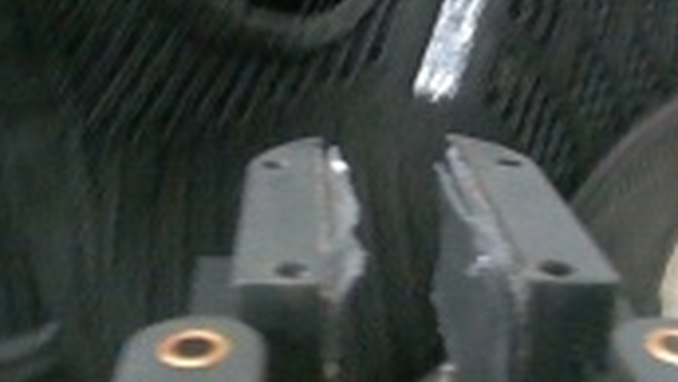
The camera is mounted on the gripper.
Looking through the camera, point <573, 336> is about 8 cm away.
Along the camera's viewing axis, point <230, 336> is 7 cm out.
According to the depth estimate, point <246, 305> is 8 cm from the camera.
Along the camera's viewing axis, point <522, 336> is 8 cm out.
